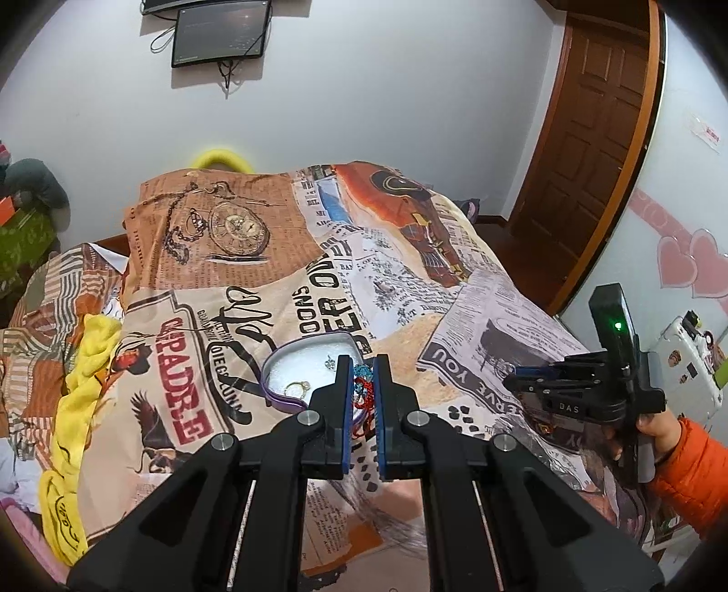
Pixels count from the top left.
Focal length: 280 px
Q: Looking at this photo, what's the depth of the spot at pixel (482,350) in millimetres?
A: 307 mm
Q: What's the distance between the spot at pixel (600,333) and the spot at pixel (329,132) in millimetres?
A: 1392 mm
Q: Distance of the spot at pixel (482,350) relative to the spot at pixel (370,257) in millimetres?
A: 219 mm
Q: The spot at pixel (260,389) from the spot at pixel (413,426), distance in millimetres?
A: 218 mm
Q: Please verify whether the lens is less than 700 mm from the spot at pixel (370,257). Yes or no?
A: Yes
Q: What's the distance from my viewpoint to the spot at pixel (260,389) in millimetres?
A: 251 mm
